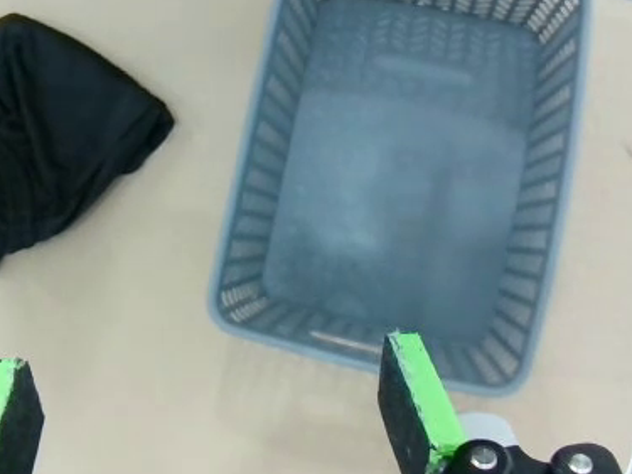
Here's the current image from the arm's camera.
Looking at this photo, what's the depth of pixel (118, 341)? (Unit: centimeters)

54.9

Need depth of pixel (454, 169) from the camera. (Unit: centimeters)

51.0

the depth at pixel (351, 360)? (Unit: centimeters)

40.0

